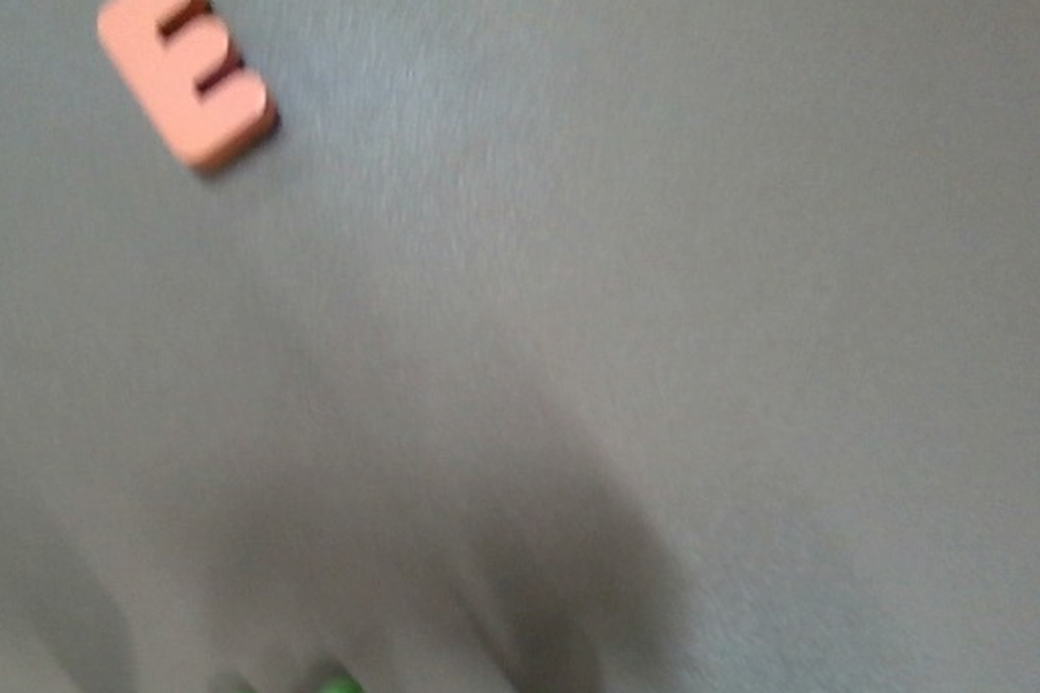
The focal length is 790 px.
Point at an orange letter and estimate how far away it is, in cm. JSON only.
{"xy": [173, 51], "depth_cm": 14.1}
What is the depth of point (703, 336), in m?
0.145
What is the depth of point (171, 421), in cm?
15.6
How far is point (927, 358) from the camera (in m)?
0.142
